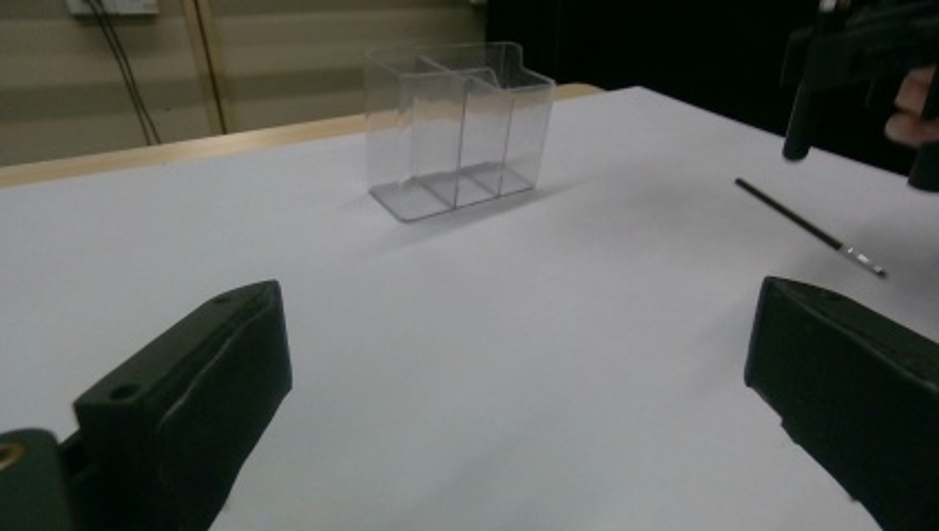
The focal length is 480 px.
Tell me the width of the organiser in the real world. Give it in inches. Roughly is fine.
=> 5
